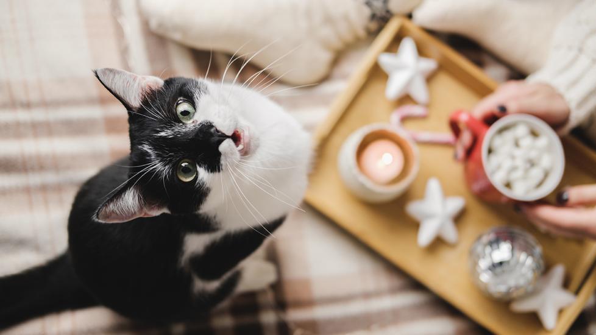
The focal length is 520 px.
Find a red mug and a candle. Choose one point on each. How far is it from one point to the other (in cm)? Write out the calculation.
Red mug: pixel (482, 152), depth ≈ 53.1 cm
Candle: pixel (378, 162), depth ≈ 55.6 cm
Difference in the image plane ≈ 10.2 cm
Depth difference = 55.6 - 53.1 = 2.5 cm
Total distance = sqrt(difference in the image plane^2 + depth difference^2) = sqrt(10.2^2 + 2.5^2) = 10.5 cm
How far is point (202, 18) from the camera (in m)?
0.600
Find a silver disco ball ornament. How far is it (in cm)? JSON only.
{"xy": [506, 262], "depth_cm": 55.3}
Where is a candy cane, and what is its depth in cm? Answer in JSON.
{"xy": [419, 134], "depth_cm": 60.2}
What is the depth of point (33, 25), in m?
0.624
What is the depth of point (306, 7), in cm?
62.5
